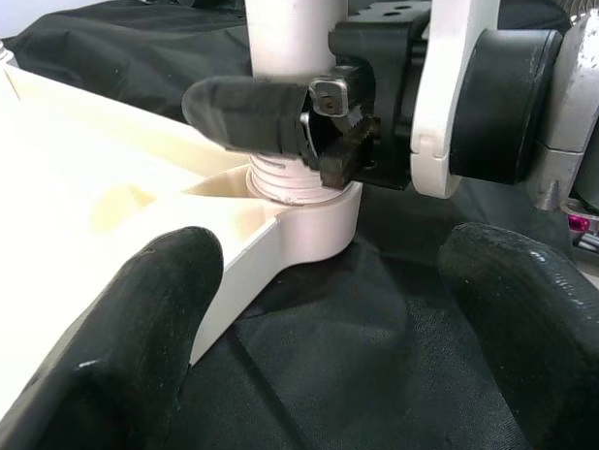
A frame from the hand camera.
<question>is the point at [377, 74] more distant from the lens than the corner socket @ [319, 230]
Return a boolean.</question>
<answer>false</answer>
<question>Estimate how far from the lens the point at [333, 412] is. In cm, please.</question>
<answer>14.0 centimetres</answer>
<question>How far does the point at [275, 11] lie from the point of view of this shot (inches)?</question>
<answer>5.4 inches</answer>
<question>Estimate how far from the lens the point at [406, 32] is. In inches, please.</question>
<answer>4.6 inches</answer>
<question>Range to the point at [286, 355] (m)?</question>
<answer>0.160 metres</answer>
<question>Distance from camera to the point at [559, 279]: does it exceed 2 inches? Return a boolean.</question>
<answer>true</answer>
